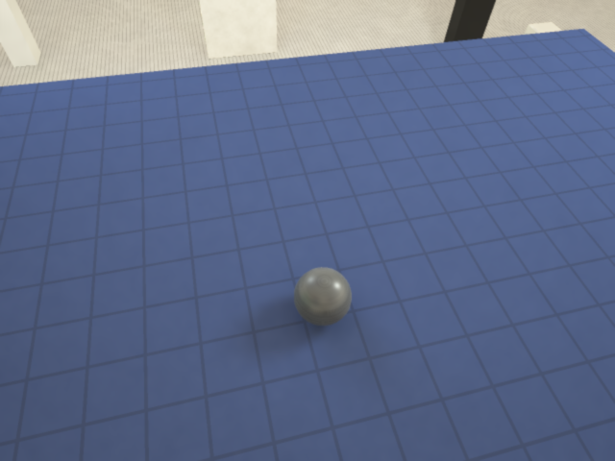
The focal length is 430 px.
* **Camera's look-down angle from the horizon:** 51°
